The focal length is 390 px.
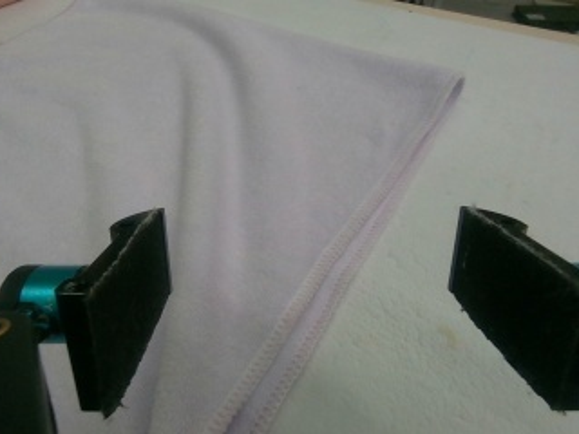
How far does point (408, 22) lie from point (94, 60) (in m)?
0.278

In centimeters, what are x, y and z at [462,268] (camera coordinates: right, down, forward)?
(4.2, 1.3, 9.9)

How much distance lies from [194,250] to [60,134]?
5.49 inches

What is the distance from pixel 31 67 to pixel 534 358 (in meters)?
0.378

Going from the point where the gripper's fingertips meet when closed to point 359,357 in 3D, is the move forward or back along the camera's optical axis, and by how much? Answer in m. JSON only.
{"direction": "forward", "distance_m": 0.043}

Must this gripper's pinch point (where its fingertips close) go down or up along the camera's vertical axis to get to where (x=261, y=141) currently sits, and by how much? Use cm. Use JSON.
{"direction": "up", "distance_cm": 5.3}

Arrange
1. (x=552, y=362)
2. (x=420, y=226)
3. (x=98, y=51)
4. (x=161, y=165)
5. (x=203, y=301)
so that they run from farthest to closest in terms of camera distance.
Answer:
(x=98, y=51) > (x=161, y=165) > (x=420, y=226) > (x=203, y=301) > (x=552, y=362)

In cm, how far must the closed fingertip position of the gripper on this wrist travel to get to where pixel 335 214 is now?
9.5

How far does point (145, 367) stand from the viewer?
0.151 meters

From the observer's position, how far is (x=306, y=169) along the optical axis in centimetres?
22.9

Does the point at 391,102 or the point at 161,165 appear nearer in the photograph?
the point at 161,165

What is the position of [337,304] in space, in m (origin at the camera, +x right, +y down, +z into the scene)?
(0.020, 0.038, 0.170)

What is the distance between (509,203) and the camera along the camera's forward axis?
21.3 cm

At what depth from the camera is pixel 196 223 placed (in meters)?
0.200

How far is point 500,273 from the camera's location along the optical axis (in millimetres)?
85

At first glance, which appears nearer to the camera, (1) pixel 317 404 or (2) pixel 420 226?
(1) pixel 317 404

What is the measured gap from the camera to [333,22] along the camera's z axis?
366 mm

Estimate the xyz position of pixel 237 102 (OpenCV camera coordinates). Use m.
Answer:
(-0.037, -0.081, 0.276)

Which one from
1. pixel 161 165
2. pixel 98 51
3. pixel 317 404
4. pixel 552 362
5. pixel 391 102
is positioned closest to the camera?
pixel 552 362

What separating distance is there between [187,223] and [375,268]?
9.6cm

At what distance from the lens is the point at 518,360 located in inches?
3.15

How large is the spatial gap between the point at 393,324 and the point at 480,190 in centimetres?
10.0

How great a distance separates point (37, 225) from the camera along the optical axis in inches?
7.78

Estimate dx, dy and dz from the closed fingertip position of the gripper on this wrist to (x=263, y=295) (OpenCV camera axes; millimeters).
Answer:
(-15, 28, 60)

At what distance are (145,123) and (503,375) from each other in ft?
0.787

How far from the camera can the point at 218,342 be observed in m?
0.158

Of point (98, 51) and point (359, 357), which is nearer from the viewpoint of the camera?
point (359, 357)
